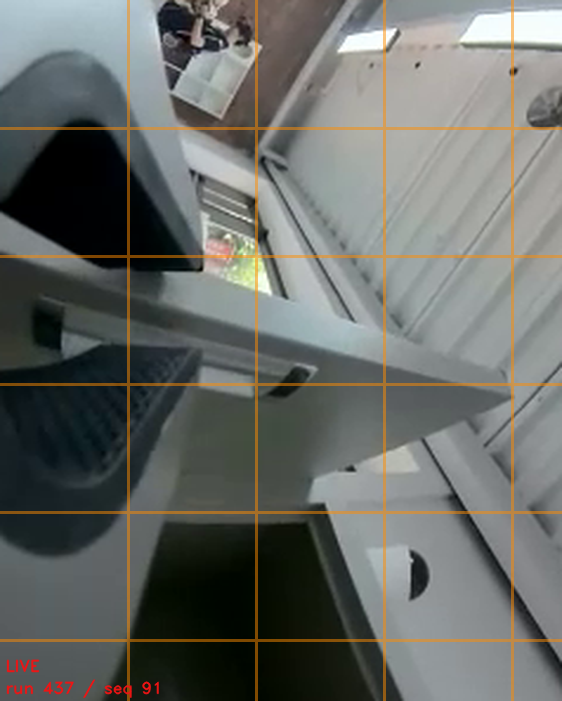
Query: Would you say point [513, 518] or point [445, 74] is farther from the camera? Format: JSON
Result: {"value": "point [445, 74]"}
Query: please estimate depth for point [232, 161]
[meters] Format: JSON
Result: {"value_m": 3.80}
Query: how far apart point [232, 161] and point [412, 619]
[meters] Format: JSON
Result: {"value_m": 4.24}
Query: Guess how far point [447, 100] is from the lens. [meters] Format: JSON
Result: {"value_m": 1.83}
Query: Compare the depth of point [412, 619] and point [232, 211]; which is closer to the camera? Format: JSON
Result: {"value": "point [412, 619]"}
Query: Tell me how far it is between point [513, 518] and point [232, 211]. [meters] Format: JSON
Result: {"value_m": 3.52}
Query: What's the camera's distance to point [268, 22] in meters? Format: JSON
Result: {"value_m": 3.47}
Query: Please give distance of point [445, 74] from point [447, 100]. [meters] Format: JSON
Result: {"value_m": 0.31}
